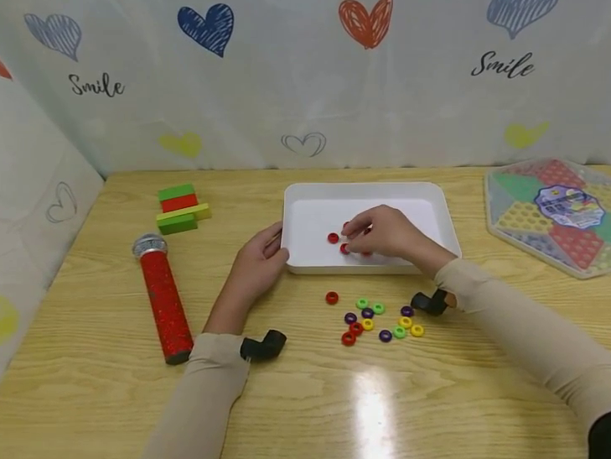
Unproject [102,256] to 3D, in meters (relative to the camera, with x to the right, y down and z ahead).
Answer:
(-0.338, 0.049, 0.646)

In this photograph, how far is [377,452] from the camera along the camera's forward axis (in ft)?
1.505

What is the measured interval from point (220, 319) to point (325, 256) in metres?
0.202

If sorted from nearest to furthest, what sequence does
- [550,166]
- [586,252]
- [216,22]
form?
[216,22] → [586,252] → [550,166]

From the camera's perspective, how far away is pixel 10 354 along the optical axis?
0.525 m

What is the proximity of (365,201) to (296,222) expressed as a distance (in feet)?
0.409

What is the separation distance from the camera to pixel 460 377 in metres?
0.508

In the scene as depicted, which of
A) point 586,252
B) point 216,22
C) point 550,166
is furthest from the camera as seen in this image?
point 550,166

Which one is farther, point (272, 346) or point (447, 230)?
point (447, 230)

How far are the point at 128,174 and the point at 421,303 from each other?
0.606 meters

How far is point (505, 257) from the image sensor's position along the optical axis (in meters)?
0.620

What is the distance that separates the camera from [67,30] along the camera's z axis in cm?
49.4

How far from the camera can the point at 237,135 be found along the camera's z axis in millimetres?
688

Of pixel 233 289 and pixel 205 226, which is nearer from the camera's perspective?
pixel 233 289

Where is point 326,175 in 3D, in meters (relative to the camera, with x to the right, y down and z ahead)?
(0.042, -0.118, 0.760)

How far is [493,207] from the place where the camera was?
0.674 metres

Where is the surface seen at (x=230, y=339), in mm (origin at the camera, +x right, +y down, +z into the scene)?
(-91, 148, 478)

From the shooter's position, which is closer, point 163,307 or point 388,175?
point 163,307

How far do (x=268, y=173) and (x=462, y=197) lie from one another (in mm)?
369

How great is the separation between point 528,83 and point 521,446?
0.547 meters

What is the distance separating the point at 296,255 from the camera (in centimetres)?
62.8

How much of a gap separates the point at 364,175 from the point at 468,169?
0.213 meters

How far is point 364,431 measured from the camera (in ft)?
1.547
